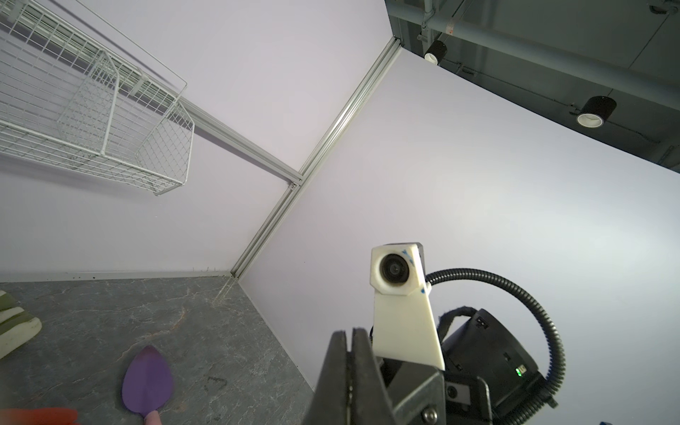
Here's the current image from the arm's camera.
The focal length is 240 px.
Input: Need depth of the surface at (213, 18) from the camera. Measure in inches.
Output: Its depth is about 16.8 inches.
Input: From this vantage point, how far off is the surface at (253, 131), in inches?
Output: I'd say 24.3 inches.
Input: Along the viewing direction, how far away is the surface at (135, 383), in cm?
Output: 38.8 centimetres from the camera.
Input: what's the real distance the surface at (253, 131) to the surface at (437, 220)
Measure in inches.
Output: It comes to 21.6 inches.
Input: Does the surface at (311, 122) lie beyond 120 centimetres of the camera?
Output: no
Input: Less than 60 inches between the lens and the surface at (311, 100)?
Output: yes
